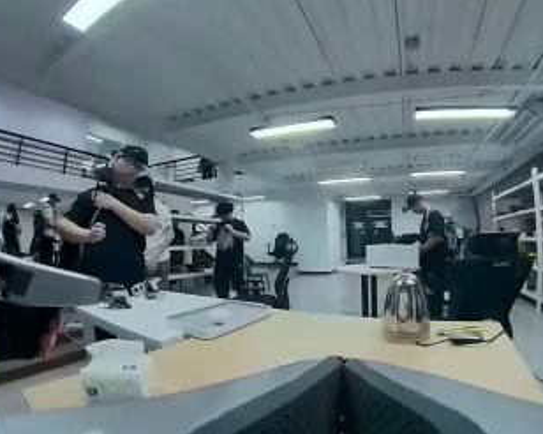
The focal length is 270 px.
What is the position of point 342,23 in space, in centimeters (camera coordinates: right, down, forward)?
(51.1, -164.8, 193.3)

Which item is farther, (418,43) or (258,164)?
(258,164)

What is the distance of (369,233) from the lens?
5.095 meters

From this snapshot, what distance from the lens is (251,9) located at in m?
1.895

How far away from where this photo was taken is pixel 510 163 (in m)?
3.530

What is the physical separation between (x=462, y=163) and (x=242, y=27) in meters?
4.346

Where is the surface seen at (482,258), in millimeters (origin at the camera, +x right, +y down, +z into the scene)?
(1024, 204, 1031)

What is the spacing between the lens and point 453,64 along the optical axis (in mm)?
2098

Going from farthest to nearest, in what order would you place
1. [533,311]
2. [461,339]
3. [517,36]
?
1. [533,311]
2. [517,36]
3. [461,339]

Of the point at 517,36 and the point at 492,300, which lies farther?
the point at 517,36

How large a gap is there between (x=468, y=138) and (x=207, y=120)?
13.323ft

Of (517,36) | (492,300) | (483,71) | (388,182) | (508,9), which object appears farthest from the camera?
(388,182)

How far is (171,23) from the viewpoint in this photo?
205.7cm

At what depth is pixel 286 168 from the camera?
5.359m

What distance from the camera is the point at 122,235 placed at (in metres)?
1.583

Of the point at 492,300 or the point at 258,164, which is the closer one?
the point at 492,300

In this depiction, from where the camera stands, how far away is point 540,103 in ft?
6.853

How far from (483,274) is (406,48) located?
213.7cm

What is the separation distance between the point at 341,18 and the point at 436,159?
11.426ft

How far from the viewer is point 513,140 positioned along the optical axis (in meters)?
2.809

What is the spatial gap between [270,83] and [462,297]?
2905 mm

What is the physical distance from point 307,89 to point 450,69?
1622 mm

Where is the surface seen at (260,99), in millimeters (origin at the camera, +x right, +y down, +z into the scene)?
(-186, -1461, 3269)
